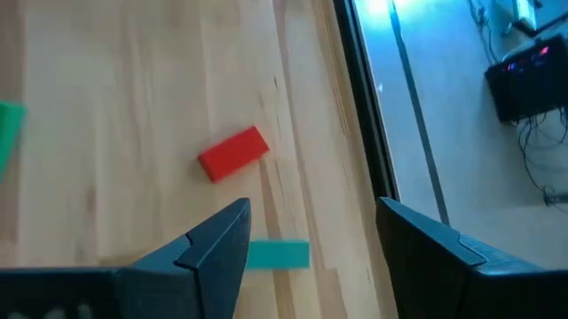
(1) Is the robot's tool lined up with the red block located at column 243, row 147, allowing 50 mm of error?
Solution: no
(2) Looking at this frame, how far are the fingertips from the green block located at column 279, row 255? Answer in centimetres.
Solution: approx 17 cm
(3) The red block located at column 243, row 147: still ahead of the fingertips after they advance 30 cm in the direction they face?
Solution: no
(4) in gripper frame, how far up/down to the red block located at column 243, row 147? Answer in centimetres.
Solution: down: 3 cm
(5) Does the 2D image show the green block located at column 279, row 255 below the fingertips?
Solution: yes
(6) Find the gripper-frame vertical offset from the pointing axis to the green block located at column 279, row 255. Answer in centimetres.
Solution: down: 12 cm
